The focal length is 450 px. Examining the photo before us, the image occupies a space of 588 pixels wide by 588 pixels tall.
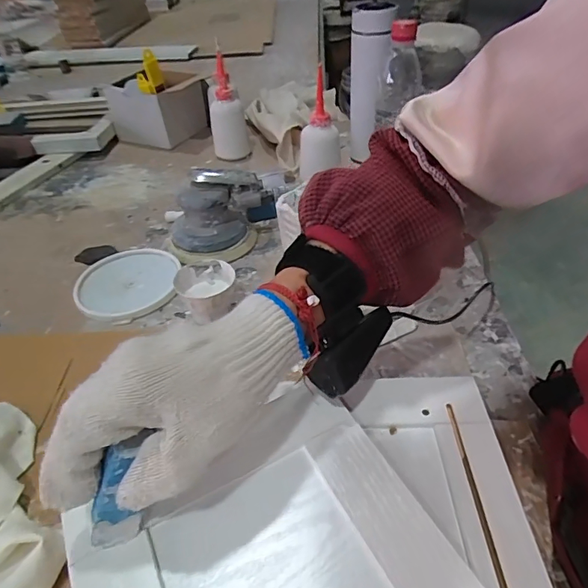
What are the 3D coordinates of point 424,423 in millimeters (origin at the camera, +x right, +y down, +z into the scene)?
(88, 88, 304)

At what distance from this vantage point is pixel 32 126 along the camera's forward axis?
959 millimetres

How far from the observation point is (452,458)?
28.8 cm

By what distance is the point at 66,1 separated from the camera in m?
1.408

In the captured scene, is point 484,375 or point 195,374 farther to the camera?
point 484,375

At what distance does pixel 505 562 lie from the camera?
24.5 centimetres

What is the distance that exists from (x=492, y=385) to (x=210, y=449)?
289 millimetres

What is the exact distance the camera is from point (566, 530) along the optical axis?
0.287 metres

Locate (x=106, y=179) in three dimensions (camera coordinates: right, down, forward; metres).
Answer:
(-0.316, -0.193, 0.758)

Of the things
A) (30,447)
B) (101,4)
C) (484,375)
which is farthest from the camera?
(101,4)

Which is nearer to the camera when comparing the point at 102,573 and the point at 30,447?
the point at 102,573

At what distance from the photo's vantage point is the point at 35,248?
618mm

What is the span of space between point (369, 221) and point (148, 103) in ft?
2.240

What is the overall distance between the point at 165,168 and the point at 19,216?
0.784ft

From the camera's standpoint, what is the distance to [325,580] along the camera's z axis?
22.9 centimetres

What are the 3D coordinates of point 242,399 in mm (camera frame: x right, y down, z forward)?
(-26, 52, 221)

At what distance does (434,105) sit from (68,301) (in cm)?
43.6

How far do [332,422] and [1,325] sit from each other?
0.405 meters

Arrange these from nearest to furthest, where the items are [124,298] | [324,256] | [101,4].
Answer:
[324,256] → [124,298] → [101,4]

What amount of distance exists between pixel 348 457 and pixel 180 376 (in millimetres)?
122

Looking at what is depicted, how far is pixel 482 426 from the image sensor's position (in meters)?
0.299

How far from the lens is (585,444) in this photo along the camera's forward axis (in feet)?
0.788
